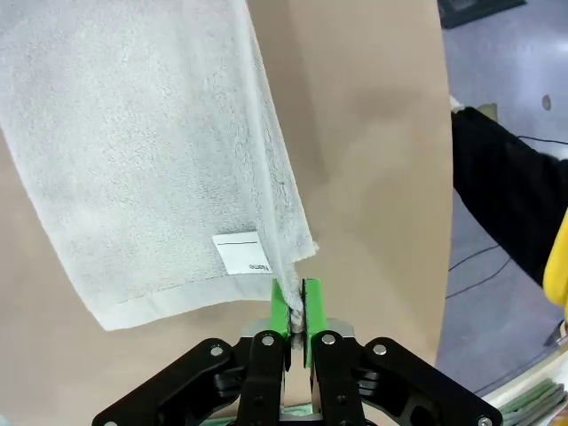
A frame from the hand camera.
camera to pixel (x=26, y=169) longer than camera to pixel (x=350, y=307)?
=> no
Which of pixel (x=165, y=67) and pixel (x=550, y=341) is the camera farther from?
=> pixel (x=550, y=341)
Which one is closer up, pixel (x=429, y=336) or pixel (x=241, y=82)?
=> pixel (x=241, y=82)
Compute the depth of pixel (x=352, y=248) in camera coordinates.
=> approximately 0.220m
